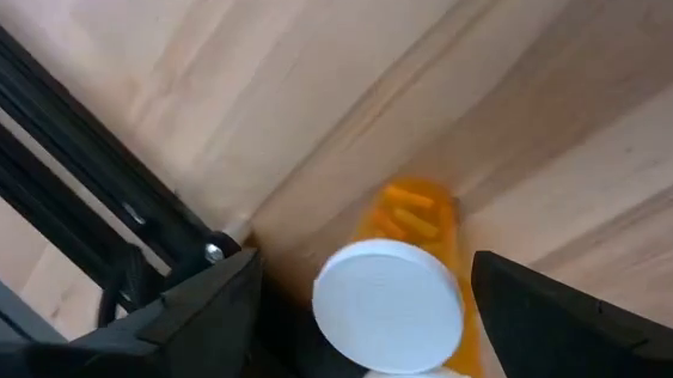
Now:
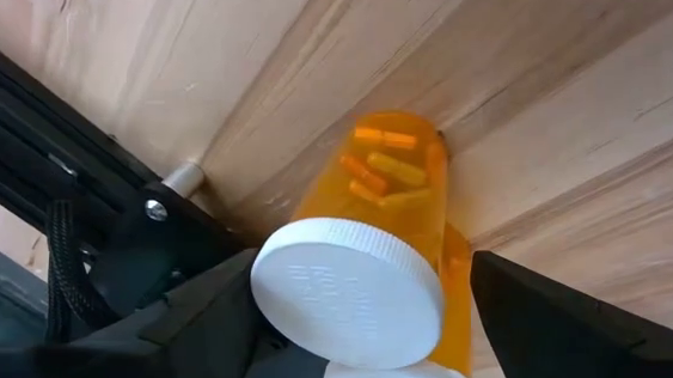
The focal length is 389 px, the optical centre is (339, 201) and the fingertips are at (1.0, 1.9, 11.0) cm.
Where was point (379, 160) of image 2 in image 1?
[403, 214]
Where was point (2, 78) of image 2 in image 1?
[101, 142]
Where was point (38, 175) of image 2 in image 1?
[106, 223]
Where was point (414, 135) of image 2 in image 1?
[431, 198]
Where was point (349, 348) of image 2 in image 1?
[384, 355]
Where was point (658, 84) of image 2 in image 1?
[616, 167]
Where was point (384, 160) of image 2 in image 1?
[406, 215]
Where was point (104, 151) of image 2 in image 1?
[170, 205]
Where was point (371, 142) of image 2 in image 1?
[397, 200]
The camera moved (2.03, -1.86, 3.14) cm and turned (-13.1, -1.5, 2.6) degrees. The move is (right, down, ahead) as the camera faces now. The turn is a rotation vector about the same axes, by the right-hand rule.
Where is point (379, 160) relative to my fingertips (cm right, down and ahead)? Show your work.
Match in image 1: (403, 214)
Lens distortion: small
Corrected for the turn = (403, 214) rotated by (13.1, 1.5, -2.6) degrees = (413, 121)
Disparity in y = 121 - 160 = -39 px
Pixels from centre = 121 - 201 = -80 px
Depth = (focal length × move down - pixels from centre × move ahead) / disparity = (389 × (-1.86) - (-80) × 3.14) / (-39) = (-723.54 - (-251.2)) / (-39) = -472.34 / (-39) = 12.1 cm
Right of the camera = (x - centre x) × depth / focal length = (379 - 339) × 12.1 / 389 = 1.2 cm
Down from the camera = (y - centre y) × depth / focal length = (160 - 201) × 12.1 / 389 = -1.3 cm
Offset = (right, down, depth) - fingertips = (1.2, -1.3, 12.1) - (1.0, 1.9, 11.0) = (0.2, -3.2, 1.1) cm
Between the fingers? no
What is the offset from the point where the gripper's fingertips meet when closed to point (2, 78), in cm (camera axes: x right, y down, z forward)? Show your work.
Match in image 1: (101, 142)
Lens distortion: small
Corrected for the turn = (101, 142) rotated by (13.1, 1.5, -2.6) degrees = (96, 59)
Disparity in x = 96 - 2 = 94 px
Pixels from centre = 96 - 339 = -243 px
Depth = (focal length × move right - pixels from centre × move ahead) / disparity = (389 × 2.03 - (-243) × 3.14) / 94 = (789.67 - (-763.02)) / 94 = 1552.69 / 94 = 16.5 cm
Right of the camera ≈ -14.5 cm
Down from the camera ≈ -5.3 cm
Offset = (right, down, depth) - fingertips = (-14.5, -5.3, 16.5) - (1.0, 1.9, 11.0) = (-15.5, -7.2, 5.5) cm
Between the fingers? no
